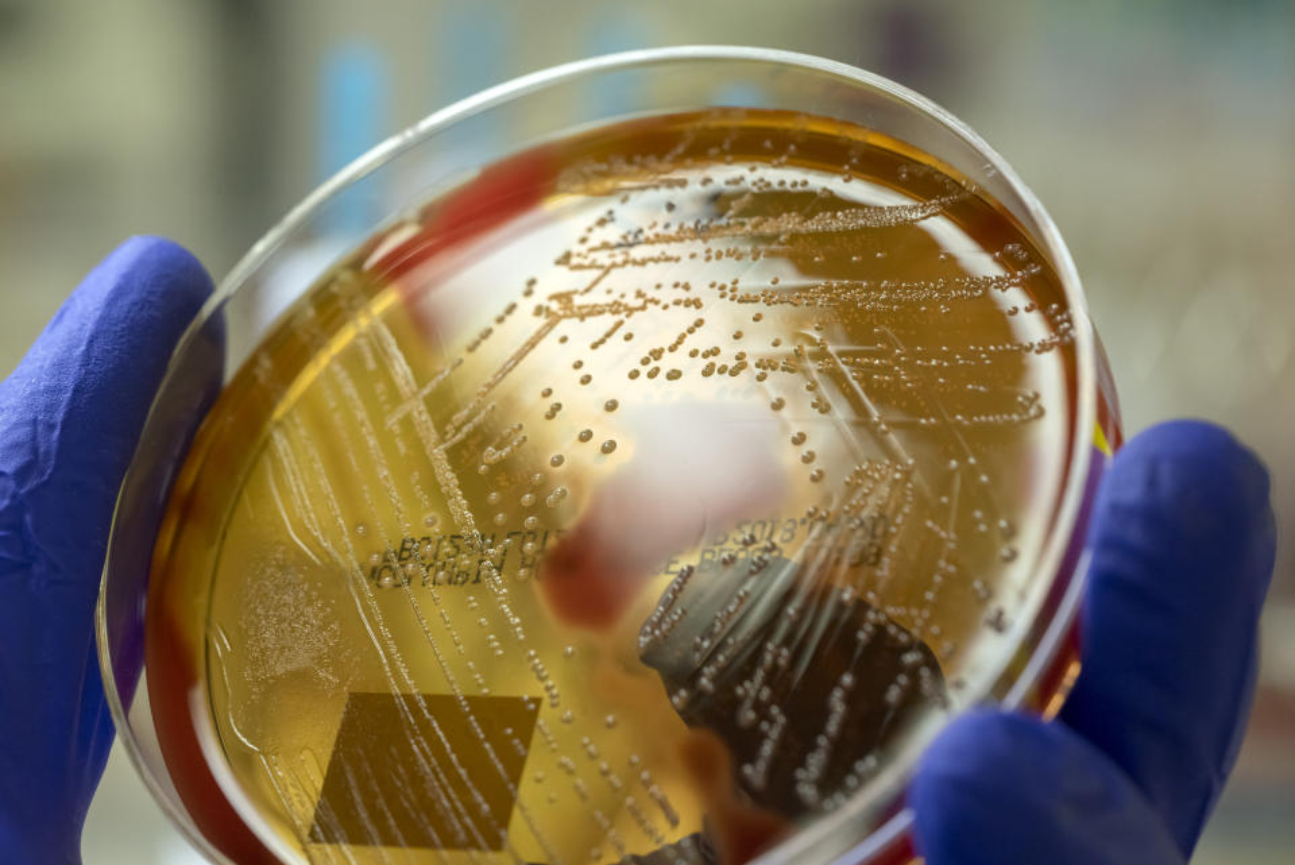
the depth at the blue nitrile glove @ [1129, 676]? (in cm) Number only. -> 13.4
